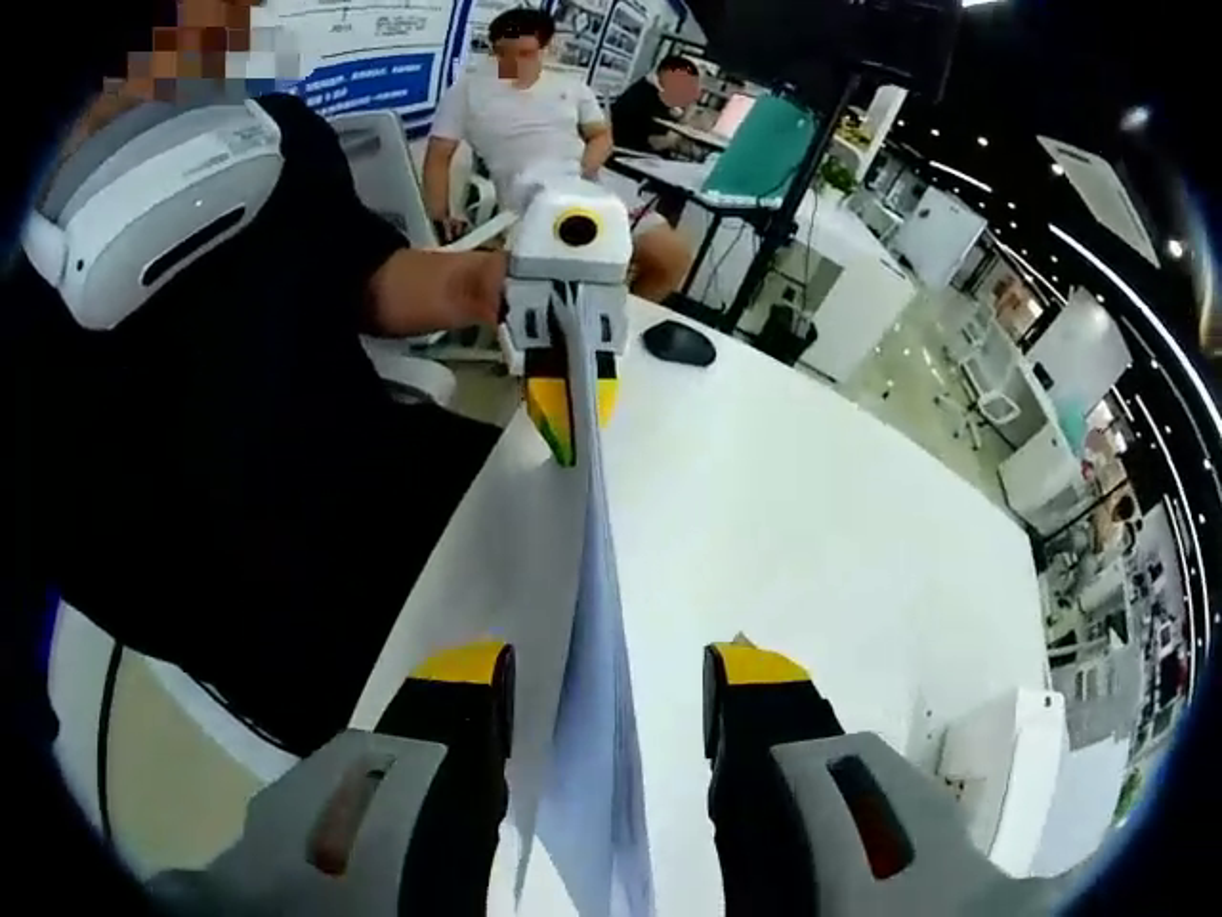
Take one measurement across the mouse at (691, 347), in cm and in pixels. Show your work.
Physical size ≈ 10.1 cm
Edge pixels: (645, 332), (716, 356)
Size in the image = √((716 − 645)² + (356 − 332)²) = 75 px
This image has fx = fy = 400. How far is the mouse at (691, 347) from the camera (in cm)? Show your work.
Depth = focal length × physical size ÷ size in the image = 400 × 10.1 ÷ 75 = 53.9 cm
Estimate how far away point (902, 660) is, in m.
0.345
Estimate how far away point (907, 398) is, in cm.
222.9
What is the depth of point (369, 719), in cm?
21.7
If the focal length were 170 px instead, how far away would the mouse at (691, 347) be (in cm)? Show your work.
Depth = focal length × physical size ÷ size in the image = 170 × 10.1 ÷ 75 = 22.9 cm
